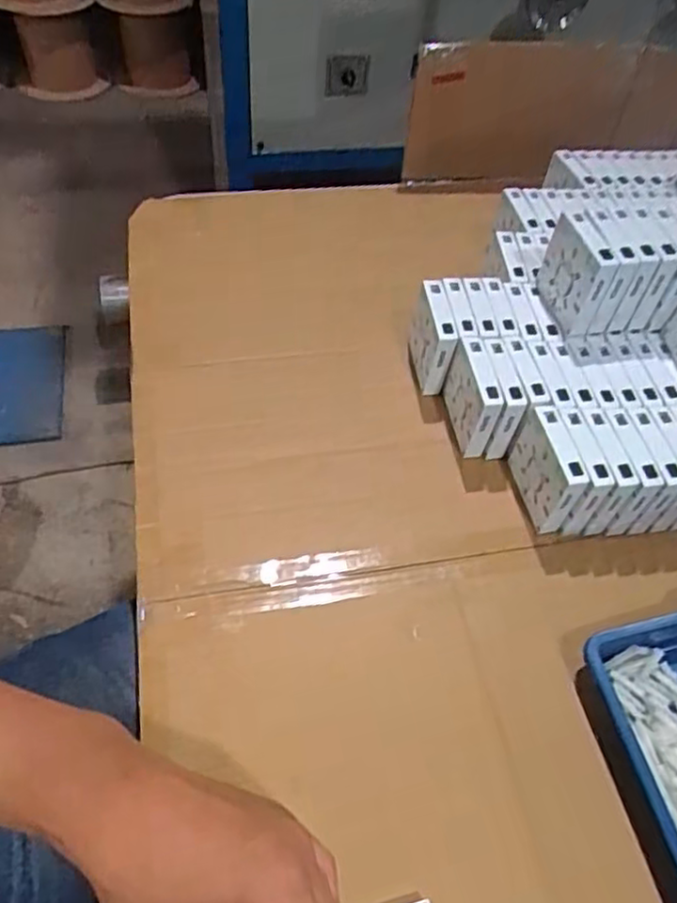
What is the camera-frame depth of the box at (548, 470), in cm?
61.5
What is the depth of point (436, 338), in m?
0.692
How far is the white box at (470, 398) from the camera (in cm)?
65.9
